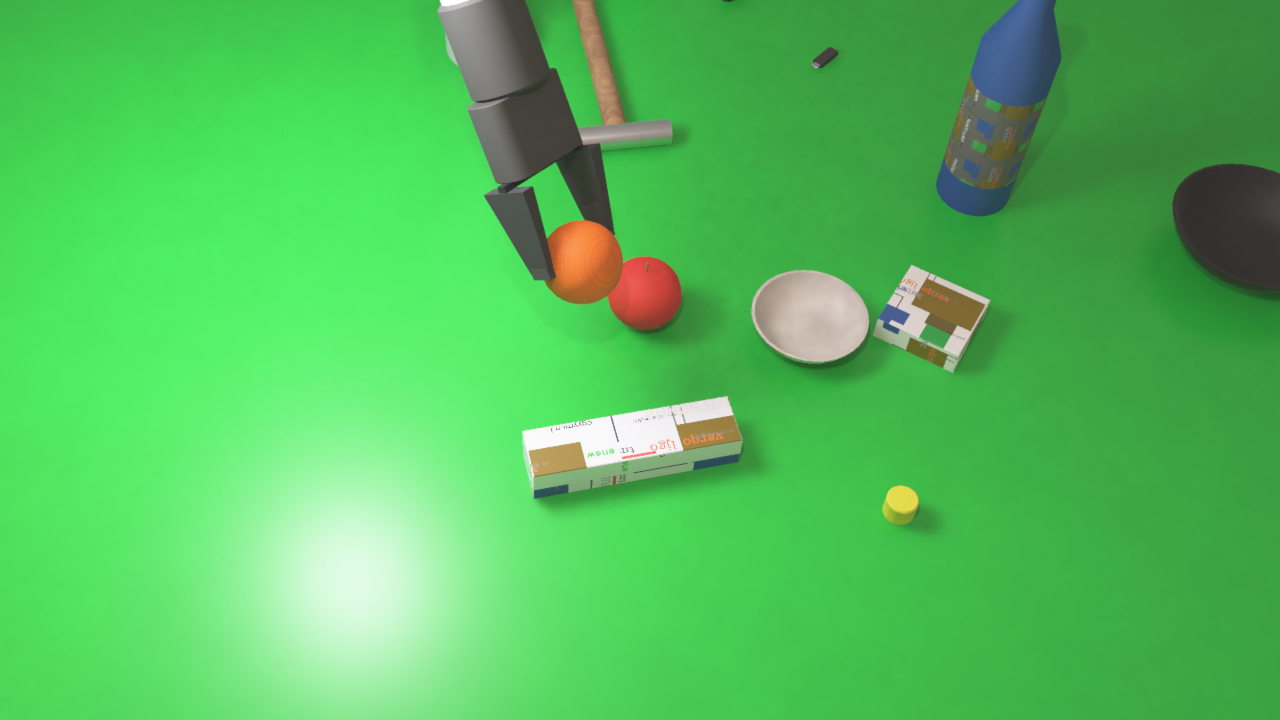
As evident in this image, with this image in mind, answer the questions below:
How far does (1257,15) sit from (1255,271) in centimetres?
42.7

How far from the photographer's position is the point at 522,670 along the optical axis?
1098 mm

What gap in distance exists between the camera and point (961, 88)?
1.545m

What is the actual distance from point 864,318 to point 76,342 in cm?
72.4

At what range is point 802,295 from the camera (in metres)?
1.335

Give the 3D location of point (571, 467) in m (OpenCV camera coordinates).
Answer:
(-0.058, 0.091, 1.173)

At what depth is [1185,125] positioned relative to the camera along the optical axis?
1527mm

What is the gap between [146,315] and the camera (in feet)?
4.237

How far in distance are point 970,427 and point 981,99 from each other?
1.031ft

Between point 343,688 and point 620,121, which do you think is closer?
point 343,688

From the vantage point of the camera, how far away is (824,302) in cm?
133.3

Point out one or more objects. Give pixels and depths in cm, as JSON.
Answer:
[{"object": "plug", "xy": [824, 58], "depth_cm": 155.1}, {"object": "hammer", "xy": [609, 96], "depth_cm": 146.9}]

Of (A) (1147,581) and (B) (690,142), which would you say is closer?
(A) (1147,581)

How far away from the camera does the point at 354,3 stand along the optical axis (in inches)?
62.09

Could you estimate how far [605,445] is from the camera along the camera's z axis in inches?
46.78

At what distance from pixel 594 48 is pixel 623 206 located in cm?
21.5

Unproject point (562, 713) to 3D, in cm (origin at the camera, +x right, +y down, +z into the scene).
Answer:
(-6.0, 27.4, 107.8)

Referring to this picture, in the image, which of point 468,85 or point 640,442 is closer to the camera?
point 468,85
